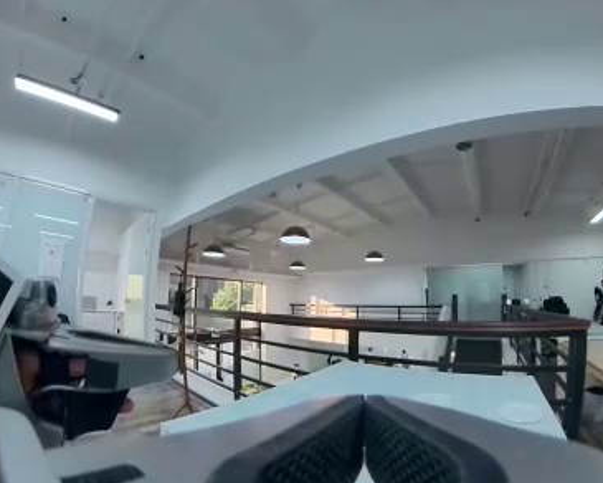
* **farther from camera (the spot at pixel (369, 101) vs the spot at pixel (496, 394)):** spot at pixel (369, 101)
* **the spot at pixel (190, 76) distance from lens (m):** 3.0
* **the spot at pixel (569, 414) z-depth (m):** 0.6
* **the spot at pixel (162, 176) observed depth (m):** 4.0
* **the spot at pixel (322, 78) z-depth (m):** 2.2
